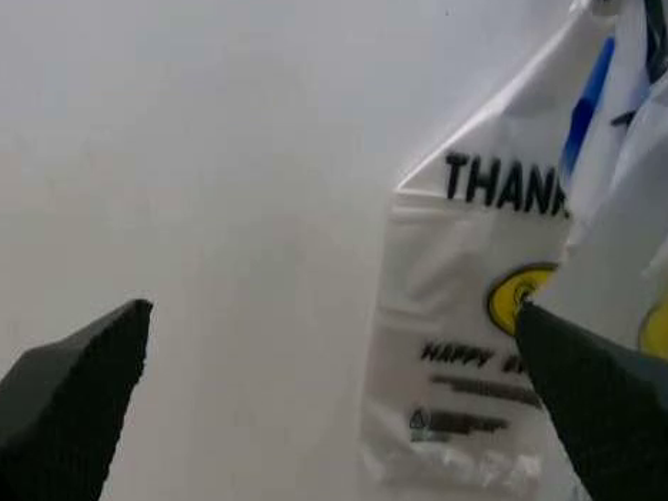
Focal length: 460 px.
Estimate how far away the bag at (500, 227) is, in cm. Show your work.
True span ≈ 16.4 cm
Edge pixels: (390, 210), (564, 238)
Span in the image = sqrt((564 - 390)^2 + (238 - 210)^2) = 176 px
Distance from the camera = focal length * true span / span in the image = 460 * 16.4 / 176 = 42.9 cm
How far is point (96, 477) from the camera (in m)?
0.097
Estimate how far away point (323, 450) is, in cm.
51.8
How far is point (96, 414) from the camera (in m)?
0.095
